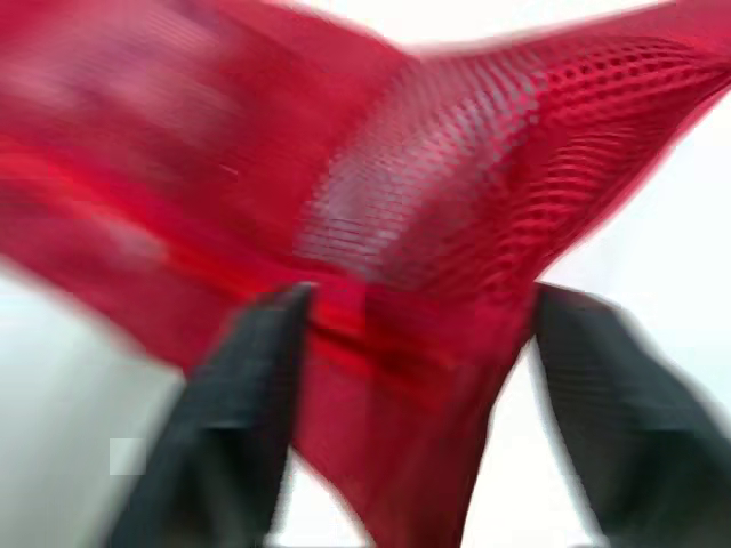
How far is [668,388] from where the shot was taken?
6.4 centimetres

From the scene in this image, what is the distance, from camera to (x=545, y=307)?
90mm

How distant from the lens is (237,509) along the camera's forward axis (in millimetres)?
62

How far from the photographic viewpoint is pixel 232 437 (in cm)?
5.8

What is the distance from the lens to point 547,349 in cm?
8.8

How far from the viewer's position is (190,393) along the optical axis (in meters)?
0.062

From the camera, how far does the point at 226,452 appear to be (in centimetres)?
5.8

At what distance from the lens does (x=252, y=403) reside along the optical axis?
0.060m

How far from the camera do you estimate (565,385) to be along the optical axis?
0.259 feet
